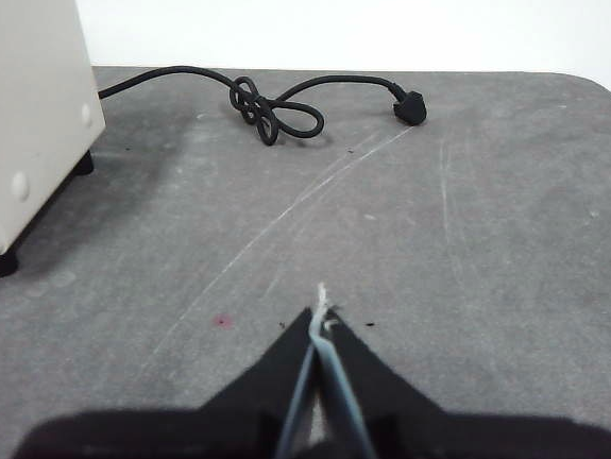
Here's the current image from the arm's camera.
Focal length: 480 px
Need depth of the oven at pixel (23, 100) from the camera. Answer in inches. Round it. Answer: roughly 12 in
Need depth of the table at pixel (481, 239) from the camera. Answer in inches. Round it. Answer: roughly 14 in
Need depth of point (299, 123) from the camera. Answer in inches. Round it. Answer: roughly 21 in
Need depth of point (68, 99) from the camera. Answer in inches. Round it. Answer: roughly 15 in
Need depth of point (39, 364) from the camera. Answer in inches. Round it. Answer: roughly 10 in
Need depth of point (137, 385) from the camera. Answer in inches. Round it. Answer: roughly 10 in
